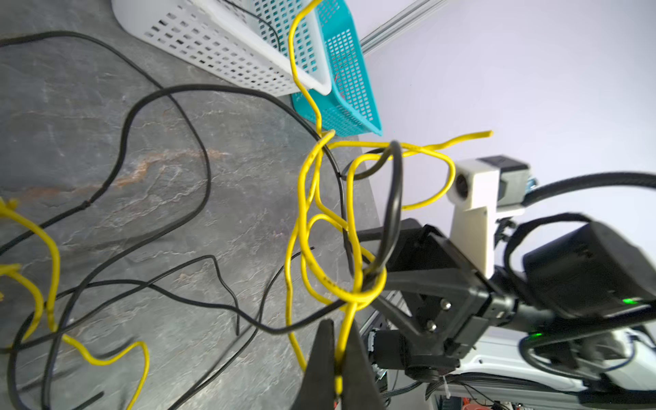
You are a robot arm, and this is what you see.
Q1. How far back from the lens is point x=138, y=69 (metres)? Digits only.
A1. 0.223

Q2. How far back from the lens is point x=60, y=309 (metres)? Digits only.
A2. 0.147

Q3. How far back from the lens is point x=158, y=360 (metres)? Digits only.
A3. 0.182

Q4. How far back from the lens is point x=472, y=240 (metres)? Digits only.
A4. 0.189

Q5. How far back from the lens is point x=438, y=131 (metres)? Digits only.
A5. 0.693

